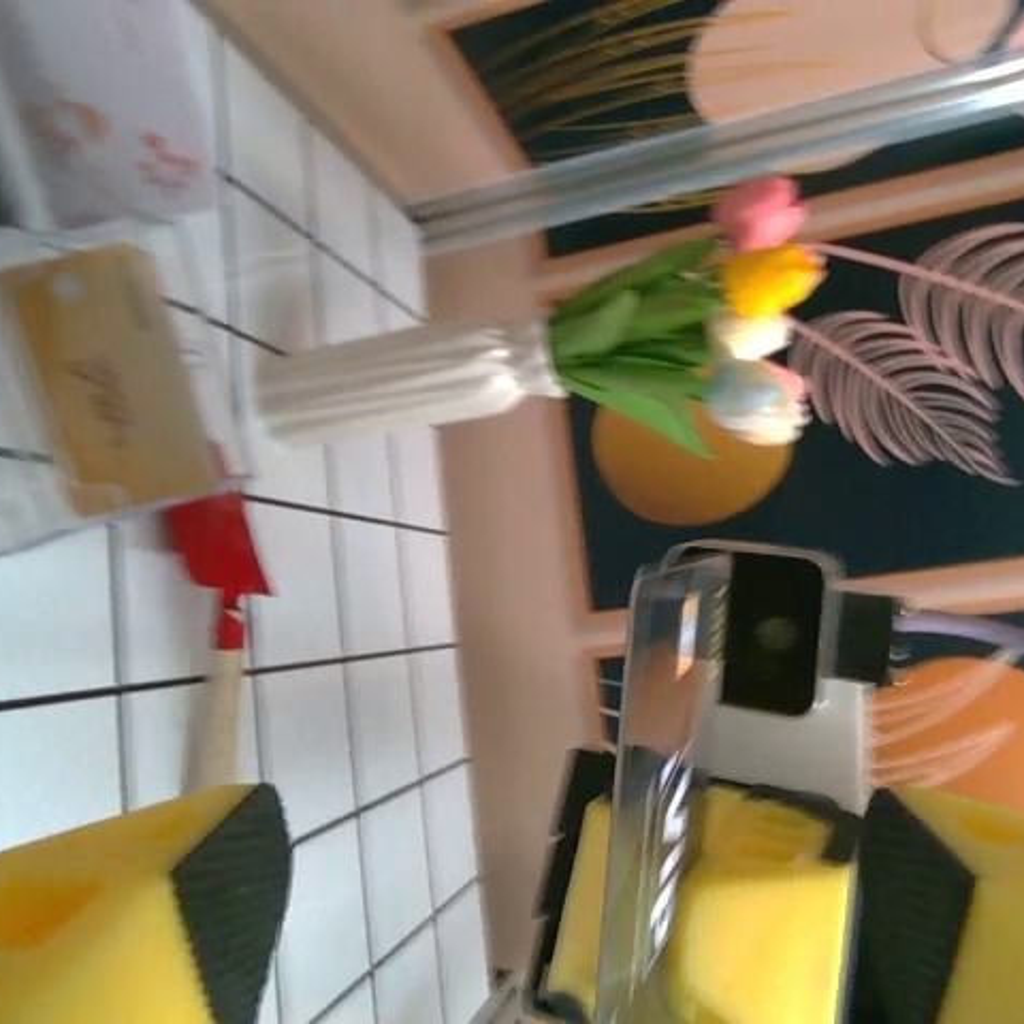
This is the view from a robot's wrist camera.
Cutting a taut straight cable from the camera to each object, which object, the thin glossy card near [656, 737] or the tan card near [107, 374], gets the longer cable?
The tan card.
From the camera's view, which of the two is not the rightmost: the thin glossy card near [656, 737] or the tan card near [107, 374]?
The tan card.
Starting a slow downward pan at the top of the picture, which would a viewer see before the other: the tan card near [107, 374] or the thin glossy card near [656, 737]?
The tan card.
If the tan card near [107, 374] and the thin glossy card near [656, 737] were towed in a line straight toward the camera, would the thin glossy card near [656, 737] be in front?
Yes.
